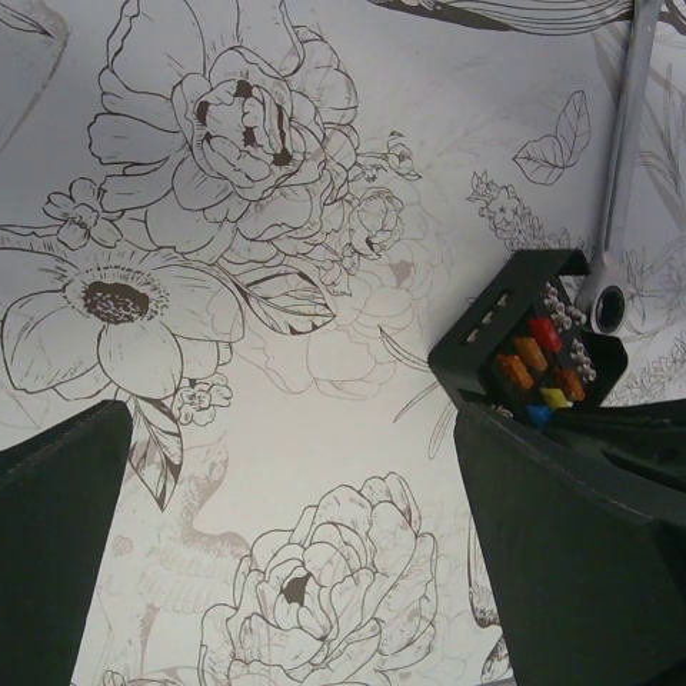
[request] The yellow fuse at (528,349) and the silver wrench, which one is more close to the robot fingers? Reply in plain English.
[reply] The yellow fuse, it's closer.
